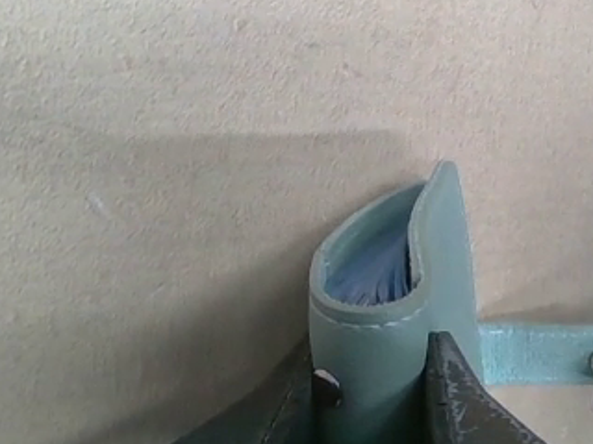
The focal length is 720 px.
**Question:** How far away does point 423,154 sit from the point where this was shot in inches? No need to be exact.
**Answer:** approx. 7 inches

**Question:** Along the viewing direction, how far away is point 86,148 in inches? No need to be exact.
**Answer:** approx. 6 inches

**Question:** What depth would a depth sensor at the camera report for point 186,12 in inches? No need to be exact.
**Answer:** approx. 6 inches

